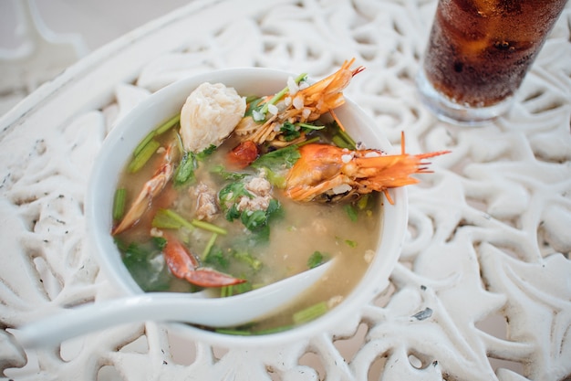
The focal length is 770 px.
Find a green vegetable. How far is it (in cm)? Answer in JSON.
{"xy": [182, 222], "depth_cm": 40.2}
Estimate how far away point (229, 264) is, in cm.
39.6
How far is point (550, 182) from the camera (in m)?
0.48
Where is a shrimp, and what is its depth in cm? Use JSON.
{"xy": [350, 172], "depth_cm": 40.0}
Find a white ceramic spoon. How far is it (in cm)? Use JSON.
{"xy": [171, 310], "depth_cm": 34.2}
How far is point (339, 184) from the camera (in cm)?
40.6
